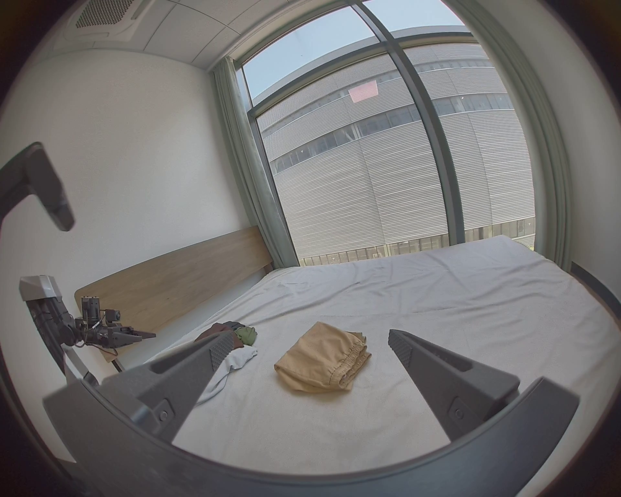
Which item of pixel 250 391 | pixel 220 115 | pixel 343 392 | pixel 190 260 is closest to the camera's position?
pixel 343 392

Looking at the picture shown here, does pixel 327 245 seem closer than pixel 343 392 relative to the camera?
No

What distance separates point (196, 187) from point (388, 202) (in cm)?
150.8

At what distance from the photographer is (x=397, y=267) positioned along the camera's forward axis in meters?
0.932

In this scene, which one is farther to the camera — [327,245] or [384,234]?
[327,245]

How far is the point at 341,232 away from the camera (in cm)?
141.6

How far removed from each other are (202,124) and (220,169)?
51.0 cm

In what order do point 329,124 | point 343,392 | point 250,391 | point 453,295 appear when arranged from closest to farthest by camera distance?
1. point 343,392
2. point 250,391
3. point 453,295
4. point 329,124

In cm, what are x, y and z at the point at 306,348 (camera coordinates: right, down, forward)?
(-1.2, 31.7, 49.0)

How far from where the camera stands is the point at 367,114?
105.7 centimetres

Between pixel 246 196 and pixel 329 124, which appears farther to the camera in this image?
pixel 246 196

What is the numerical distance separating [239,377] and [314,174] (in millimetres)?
1445

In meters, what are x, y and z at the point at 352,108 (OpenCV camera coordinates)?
(0.344, -1.132, 1.088)

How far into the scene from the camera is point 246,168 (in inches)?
54.61

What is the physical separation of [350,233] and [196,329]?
131.4 centimetres

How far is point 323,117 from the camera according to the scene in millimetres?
1204

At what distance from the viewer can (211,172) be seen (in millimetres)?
1259

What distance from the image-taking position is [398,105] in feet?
3.083

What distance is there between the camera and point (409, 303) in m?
0.590

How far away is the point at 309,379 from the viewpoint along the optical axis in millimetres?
379

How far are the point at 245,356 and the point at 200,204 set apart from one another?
1.138m

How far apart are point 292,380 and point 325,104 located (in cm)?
178.7

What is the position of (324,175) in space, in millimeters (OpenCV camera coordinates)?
(125, -616, 1347)
